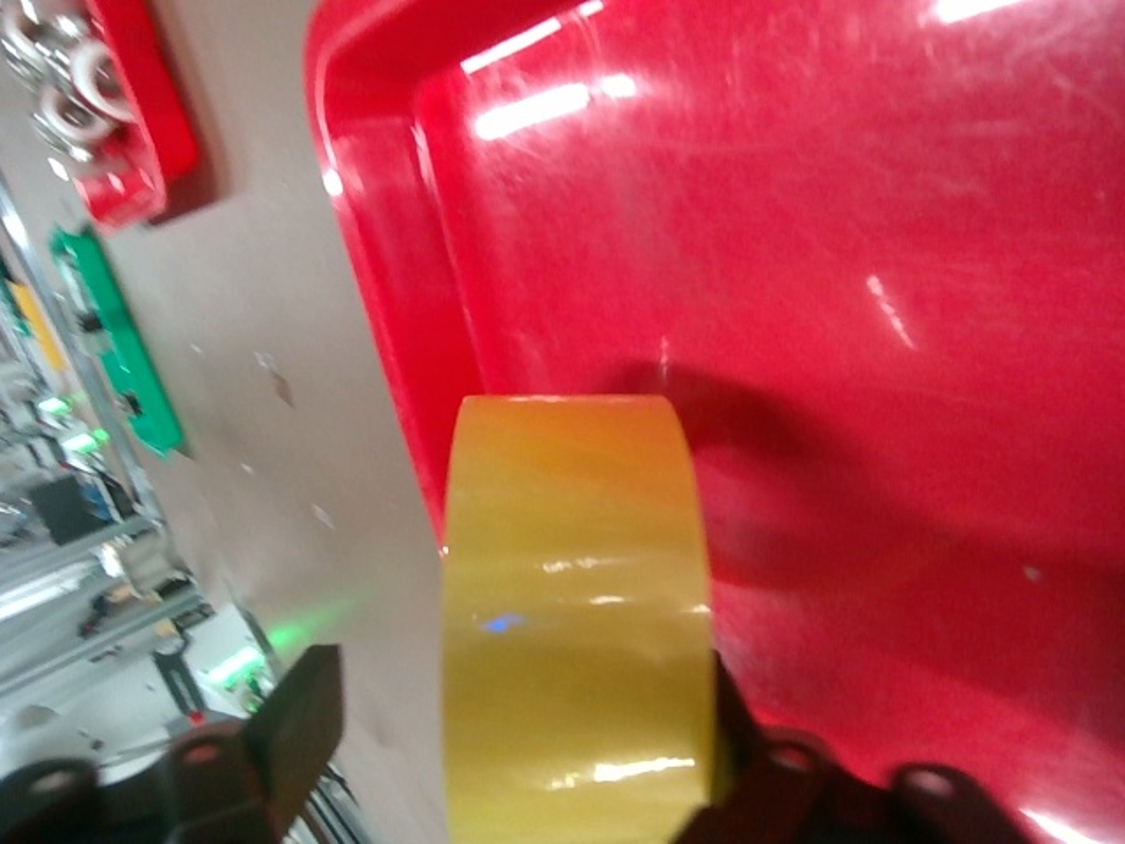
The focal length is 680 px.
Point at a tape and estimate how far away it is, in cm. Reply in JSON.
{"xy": [572, 526], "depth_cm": 12.4}
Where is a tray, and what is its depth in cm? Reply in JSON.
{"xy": [879, 264], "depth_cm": 13.6}
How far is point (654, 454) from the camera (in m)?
0.134
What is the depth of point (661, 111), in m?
0.161
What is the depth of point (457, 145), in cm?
22.5
